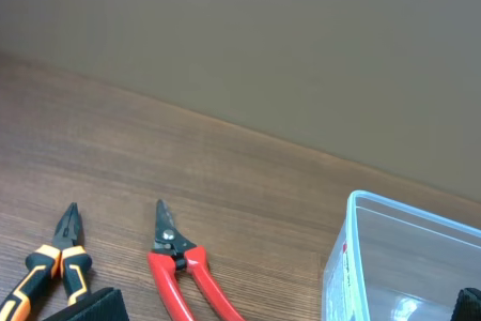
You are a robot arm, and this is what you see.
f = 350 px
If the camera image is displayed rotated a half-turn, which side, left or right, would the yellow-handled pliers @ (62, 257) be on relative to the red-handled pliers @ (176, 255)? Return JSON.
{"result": "right"}

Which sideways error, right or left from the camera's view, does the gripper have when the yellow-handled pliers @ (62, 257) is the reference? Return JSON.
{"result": "right"}

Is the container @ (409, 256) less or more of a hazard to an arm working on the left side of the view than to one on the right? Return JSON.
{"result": "less"}

